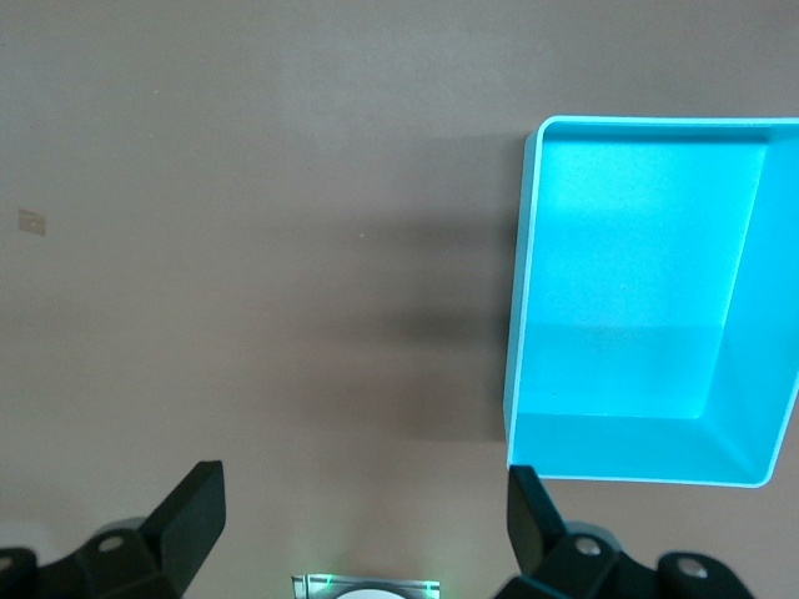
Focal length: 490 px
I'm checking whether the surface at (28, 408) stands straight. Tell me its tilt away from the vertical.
Approx. 90 deg
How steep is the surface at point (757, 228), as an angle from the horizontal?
Approx. 85 deg
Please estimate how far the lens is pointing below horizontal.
Approx. 71 deg
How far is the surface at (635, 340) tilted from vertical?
Approx. 89 deg
